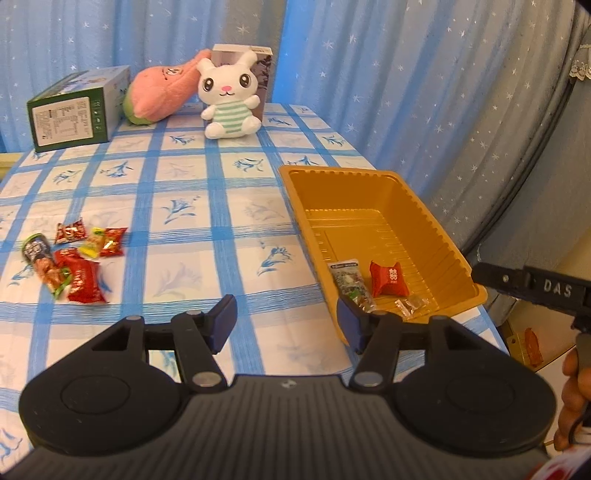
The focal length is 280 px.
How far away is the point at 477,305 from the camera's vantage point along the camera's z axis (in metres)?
0.267

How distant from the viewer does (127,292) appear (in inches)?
10.76

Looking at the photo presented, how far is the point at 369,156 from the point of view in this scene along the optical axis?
3.036ft

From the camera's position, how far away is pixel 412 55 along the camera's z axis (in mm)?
658

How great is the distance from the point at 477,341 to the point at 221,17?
86.1 centimetres

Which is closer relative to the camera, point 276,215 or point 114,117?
point 276,215

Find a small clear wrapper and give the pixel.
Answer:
(410, 304)

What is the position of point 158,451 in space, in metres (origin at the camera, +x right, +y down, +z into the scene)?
(-0.024, 0.041, 0.035)

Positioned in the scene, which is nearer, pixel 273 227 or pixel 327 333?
pixel 327 333

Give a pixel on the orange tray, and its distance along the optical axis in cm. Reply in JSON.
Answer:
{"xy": [432, 223], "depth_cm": 36.9}

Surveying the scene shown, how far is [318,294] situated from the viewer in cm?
32.6

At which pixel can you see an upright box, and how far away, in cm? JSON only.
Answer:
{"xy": [264, 74], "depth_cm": 55.1}

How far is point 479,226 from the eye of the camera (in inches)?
44.32

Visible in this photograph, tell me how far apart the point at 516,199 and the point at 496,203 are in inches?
4.69

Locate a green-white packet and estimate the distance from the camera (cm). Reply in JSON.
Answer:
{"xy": [349, 282], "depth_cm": 31.8}

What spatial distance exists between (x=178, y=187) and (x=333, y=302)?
0.311m

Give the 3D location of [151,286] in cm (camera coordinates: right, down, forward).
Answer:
(-15.8, 6.1, 28.7)

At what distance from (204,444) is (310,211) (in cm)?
40.7

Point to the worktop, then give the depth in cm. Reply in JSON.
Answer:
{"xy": [207, 206], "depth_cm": 40.0}

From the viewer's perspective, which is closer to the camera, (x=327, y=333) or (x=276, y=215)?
(x=327, y=333)

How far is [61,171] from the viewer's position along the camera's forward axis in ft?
1.274

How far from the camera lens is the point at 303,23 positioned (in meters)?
0.655
